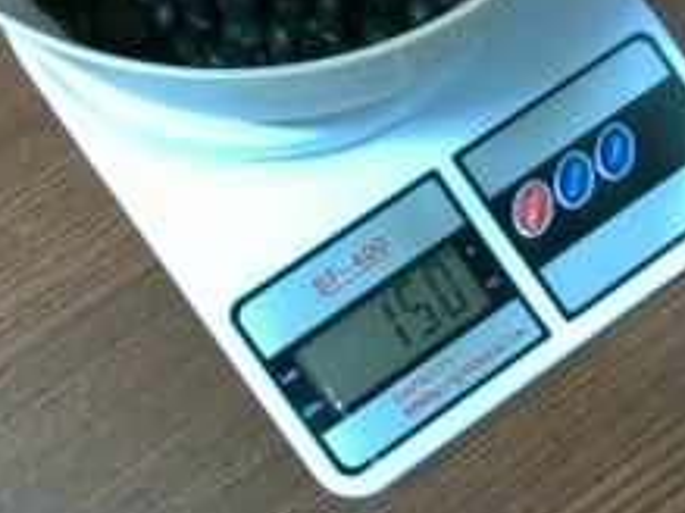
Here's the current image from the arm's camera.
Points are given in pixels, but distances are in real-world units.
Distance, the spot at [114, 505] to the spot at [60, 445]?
That's roughly 22 mm.
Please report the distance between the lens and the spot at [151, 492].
286 mm from the camera.
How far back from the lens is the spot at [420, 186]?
277 mm from the camera.
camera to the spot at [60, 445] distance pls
About 291 mm from the camera.
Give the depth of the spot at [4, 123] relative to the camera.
Approximately 316 mm.
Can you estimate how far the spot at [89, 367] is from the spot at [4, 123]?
Straight line: 76 mm.
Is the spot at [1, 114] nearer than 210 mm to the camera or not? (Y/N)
N
